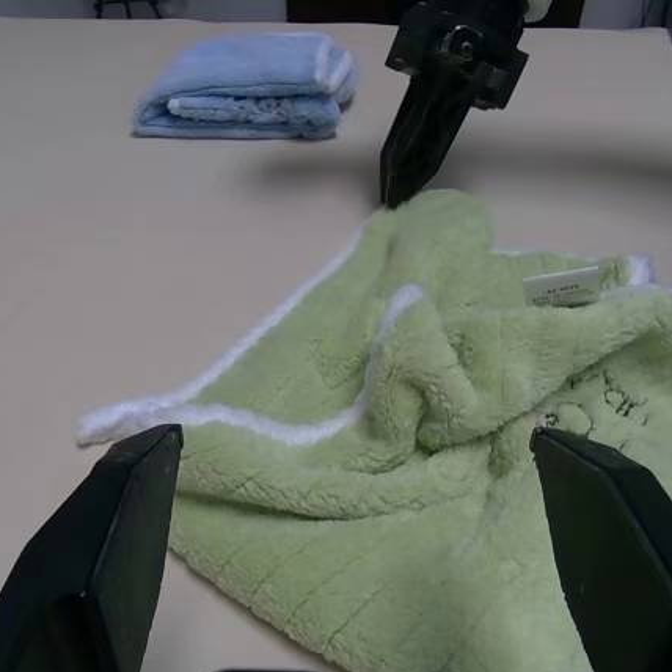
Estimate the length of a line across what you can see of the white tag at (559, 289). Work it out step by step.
Real size ≈ 2.6 cm
Edges: (527, 295), (599, 283)
Apparent size = sqrt((599 - 527)^2 + (295 - 283)^2) = 73 px
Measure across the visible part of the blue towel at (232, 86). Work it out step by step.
Real size ≈ 17.1 cm
Edges: (154, 86), (355, 86)
Apparent size = 355 - 154 = 201 px
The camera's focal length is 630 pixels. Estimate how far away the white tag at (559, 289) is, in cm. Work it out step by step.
Distance = focal length * real size / apparent size = 630 * 2.6 / 73 = 22.4 cm
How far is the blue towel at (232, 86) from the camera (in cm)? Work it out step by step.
Distance = focal length * real size / apparent size = 630 * 17.1 / 201 = 53.6 cm
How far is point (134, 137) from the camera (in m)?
0.518
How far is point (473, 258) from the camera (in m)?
0.331
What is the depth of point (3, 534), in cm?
22.9
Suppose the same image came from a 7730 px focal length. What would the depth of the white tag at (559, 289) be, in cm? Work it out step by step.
Distance = focal length * real size / apparent size = 7730 * 2.6 / 73 = 275.3 cm
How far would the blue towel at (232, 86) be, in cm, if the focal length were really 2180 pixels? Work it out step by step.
Distance = focal length * real size / apparent size = 2180 * 17.1 / 201 = 185.5 cm
